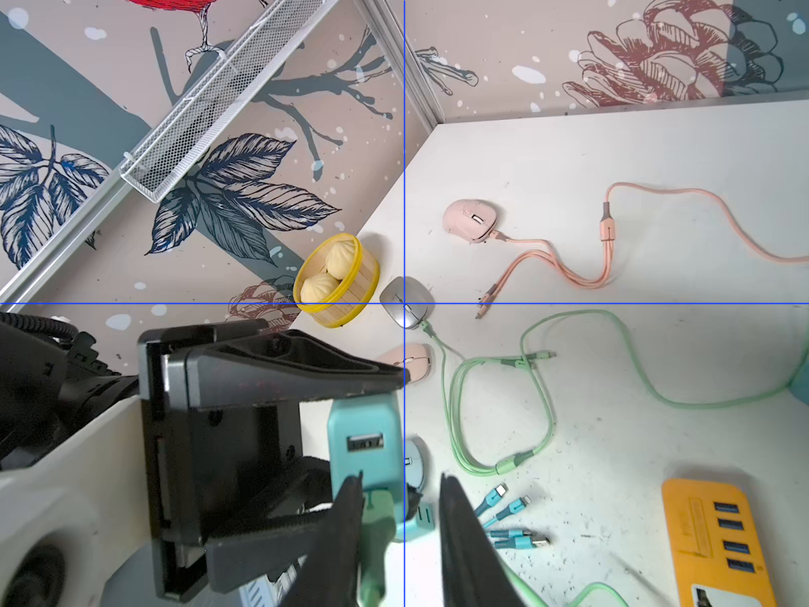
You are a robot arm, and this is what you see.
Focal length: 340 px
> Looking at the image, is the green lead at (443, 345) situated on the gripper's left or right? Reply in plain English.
I'd say right.
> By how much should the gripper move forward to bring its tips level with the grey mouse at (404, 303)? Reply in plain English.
The grey mouse at (404, 303) is 418 millimeters ahead.
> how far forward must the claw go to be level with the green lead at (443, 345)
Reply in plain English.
340 millimeters more.
